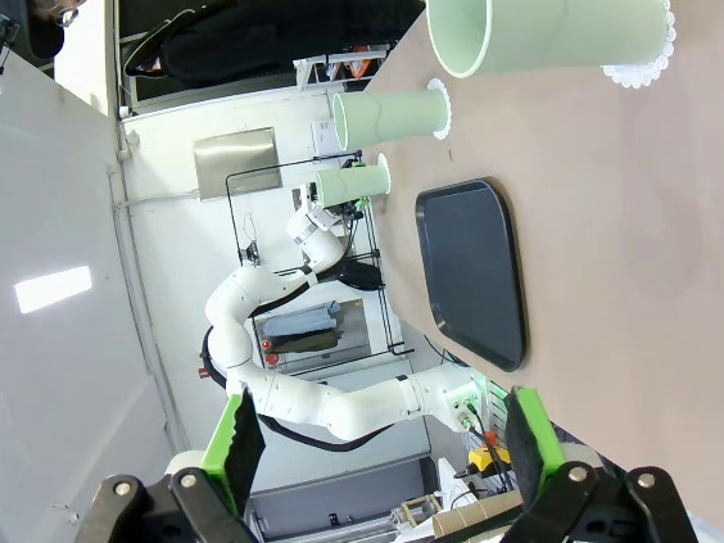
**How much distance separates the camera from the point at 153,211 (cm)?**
About 421.6 cm from the camera.

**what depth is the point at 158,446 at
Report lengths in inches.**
It's about 145.4 in away.

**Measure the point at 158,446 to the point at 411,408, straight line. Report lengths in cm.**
I'd say 346.6 cm.

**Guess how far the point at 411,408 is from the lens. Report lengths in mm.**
Roughly 1092 mm from the viewpoint.

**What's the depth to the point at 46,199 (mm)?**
Depth: 2639 mm.

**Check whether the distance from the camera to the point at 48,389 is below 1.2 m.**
nope

